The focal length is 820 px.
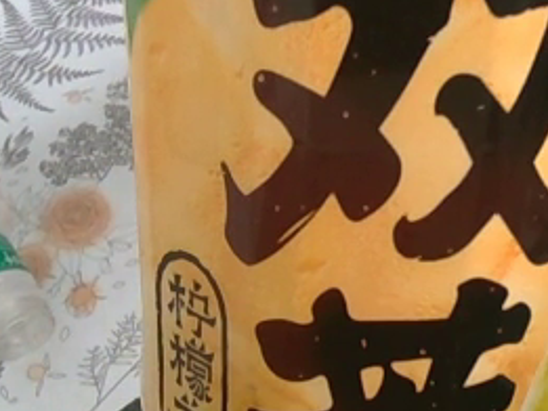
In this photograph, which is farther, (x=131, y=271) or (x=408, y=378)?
(x=131, y=271)

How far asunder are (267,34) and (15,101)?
0.51 m

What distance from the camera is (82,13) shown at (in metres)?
0.59

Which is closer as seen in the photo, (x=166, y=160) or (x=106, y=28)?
(x=166, y=160)

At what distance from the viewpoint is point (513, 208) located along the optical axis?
0.07 metres

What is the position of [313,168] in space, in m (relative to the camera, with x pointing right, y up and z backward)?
(0.003, 0.003, -0.071)

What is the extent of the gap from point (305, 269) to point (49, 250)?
43.2 centimetres

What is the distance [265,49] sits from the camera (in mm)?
70

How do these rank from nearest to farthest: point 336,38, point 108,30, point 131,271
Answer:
point 336,38
point 131,271
point 108,30

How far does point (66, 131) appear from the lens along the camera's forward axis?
533mm

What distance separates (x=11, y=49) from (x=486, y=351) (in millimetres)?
544

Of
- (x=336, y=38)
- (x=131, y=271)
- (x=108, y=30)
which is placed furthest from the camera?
(x=108, y=30)

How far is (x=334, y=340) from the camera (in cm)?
7.5

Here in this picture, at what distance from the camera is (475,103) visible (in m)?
0.07

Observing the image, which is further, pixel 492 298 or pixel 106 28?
pixel 106 28

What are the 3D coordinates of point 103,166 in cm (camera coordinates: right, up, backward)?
(-10.3, 2.3, -51.7)

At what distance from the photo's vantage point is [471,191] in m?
0.07

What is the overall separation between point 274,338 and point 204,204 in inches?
0.56

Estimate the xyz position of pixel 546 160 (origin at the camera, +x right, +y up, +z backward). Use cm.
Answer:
(2.4, 0.4, -7.3)

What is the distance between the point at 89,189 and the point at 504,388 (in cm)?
45.0

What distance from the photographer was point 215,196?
0.08 meters

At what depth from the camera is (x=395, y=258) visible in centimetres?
7.2
